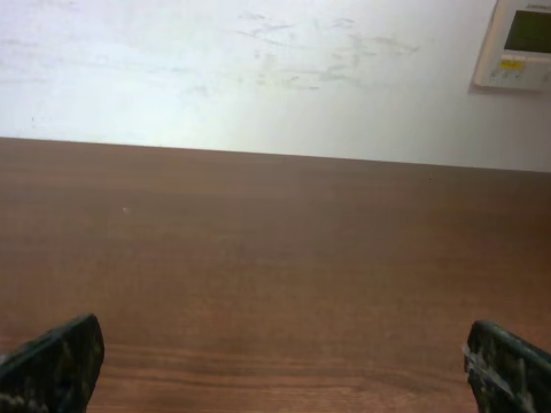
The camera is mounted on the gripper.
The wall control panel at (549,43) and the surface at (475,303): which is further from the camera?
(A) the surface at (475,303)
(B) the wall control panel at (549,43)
B

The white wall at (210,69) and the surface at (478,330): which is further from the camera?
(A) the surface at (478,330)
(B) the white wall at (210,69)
B

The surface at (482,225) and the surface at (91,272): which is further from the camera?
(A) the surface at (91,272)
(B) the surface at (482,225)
B

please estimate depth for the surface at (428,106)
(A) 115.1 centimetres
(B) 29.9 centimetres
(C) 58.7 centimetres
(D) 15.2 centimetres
C

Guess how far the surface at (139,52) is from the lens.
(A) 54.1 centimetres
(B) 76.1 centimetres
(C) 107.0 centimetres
A

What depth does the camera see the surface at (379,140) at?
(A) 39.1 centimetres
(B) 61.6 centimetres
B

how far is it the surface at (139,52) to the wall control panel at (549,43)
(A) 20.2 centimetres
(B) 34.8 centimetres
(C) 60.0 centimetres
C

